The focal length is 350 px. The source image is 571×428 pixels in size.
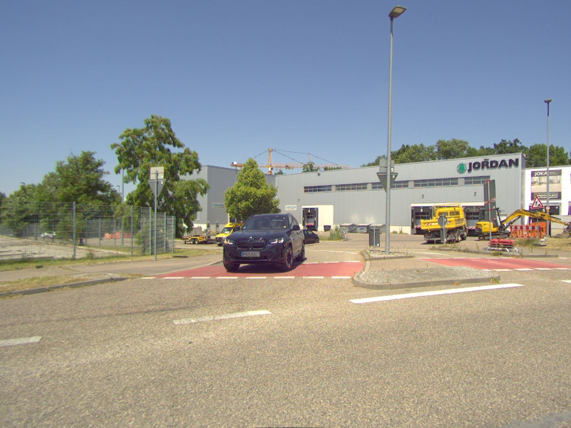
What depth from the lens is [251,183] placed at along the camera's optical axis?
129 feet

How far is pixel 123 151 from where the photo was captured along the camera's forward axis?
24.1 m

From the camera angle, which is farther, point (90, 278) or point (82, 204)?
point (82, 204)

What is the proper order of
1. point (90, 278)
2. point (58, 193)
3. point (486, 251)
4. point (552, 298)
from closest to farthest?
1. point (552, 298)
2. point (90, 278)
3. point (486, 251)
4. point (58, 193)

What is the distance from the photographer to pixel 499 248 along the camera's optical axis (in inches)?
551

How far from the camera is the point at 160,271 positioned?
31.5 feet

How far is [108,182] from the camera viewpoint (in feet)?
116

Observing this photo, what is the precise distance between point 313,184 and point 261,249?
61650mm

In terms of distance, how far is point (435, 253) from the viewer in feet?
42.6

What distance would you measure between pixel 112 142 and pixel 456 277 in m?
22.9

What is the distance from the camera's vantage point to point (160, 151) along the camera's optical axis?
2455 cm

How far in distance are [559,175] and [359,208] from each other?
29254mm

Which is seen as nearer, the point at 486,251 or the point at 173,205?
the point at 486,251

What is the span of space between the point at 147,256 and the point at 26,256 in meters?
3.79

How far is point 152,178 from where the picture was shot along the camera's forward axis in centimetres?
1318

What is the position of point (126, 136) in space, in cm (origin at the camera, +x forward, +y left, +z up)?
(2359, 1056, 492)

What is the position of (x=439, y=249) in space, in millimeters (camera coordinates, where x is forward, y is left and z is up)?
(15011, -6651, -1488)

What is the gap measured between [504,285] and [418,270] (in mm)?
1696

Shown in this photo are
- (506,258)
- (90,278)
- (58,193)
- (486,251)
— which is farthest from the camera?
(58,193)

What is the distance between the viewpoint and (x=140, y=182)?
23.2 meters

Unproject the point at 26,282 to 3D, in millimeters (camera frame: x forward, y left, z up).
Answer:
(6904, 5022, -1280)

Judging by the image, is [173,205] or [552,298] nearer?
[552,298]

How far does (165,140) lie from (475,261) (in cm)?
2282
